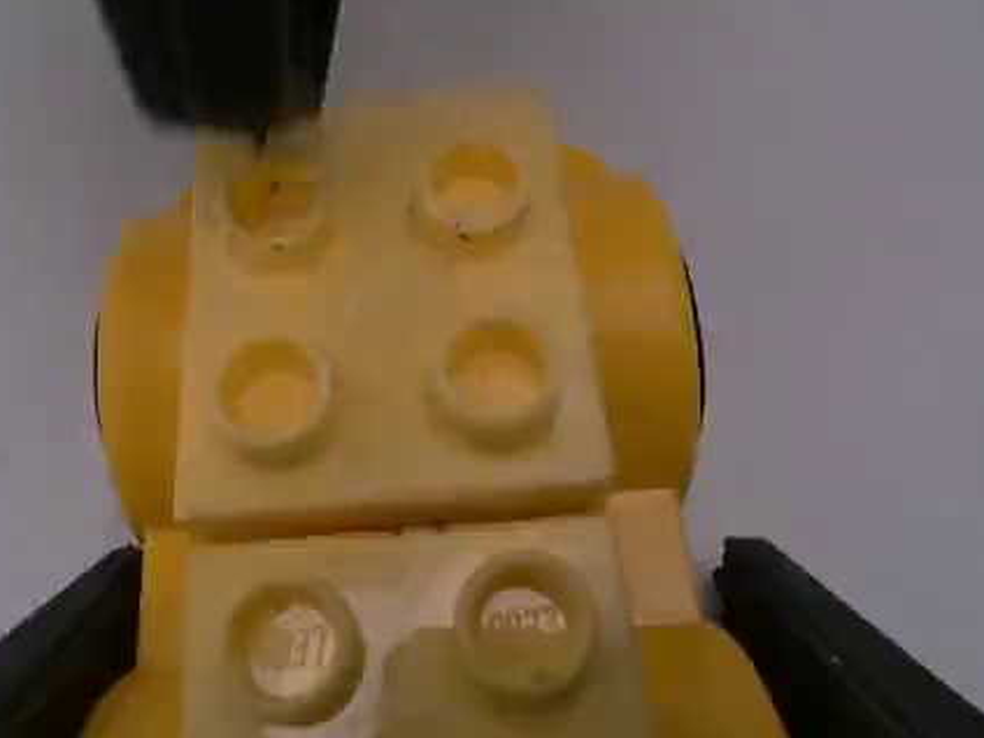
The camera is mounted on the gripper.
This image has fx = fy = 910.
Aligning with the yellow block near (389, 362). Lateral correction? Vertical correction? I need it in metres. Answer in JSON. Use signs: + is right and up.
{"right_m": -0.004, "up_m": 0.036}
